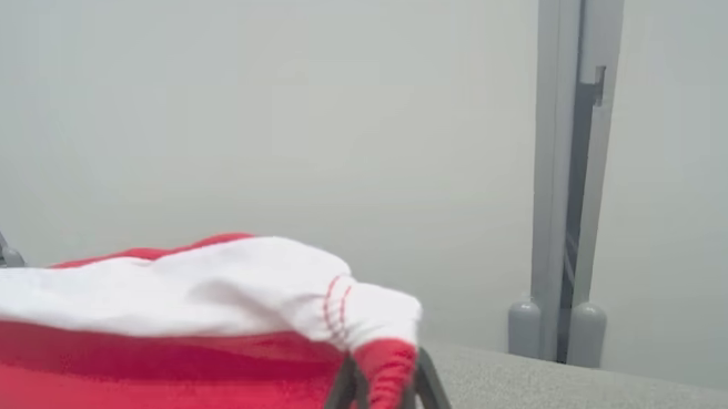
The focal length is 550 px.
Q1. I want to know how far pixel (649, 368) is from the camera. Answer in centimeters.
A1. Around 62.3 cm.

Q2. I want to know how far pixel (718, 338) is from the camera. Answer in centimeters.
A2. Around 57.6 cm.

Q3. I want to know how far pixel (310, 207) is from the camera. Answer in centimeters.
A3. Around 72.7 cm.

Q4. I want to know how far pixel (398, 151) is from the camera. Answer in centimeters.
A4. Around 64.6 cm.

